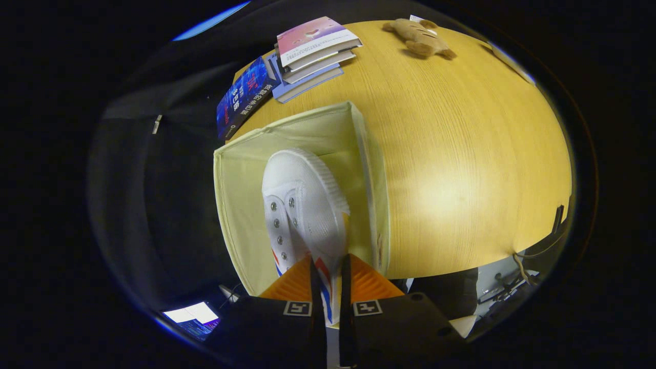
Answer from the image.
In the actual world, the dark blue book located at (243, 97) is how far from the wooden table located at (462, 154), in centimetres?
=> 50.3 cm.
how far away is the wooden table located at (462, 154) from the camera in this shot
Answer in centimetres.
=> 21.6 cm.
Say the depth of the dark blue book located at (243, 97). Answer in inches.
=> 12.7 in.
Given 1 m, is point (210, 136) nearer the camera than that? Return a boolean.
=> True
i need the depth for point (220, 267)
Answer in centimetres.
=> 61.2 cm.
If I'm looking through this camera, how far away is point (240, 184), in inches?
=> 8.9 in.
